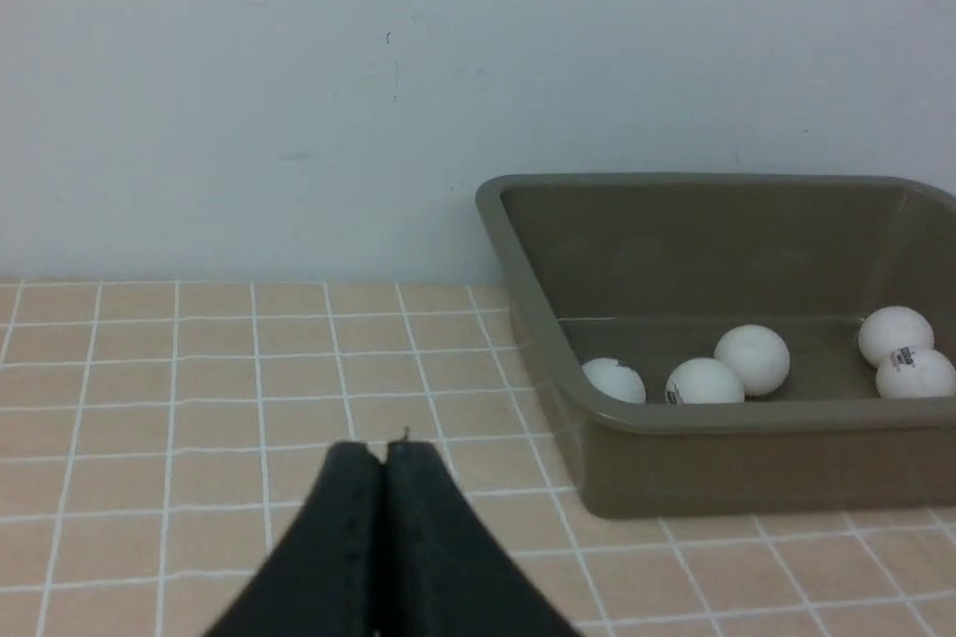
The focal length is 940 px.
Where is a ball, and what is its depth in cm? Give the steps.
Pixel: (752, 348)
Opposite edges: (731, 329), (780, 385)
Apparent size = sqrt((780 - 731)^2 + (385 - 329)^2) = 74 px
Physical size ≈ 4.0 cm
Distance = focal length * physical size / apparent size = 940 * 4.0 / 74 = 50.8 cm
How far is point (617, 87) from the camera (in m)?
0.569
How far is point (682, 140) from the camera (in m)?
0.593
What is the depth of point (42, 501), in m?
0.440
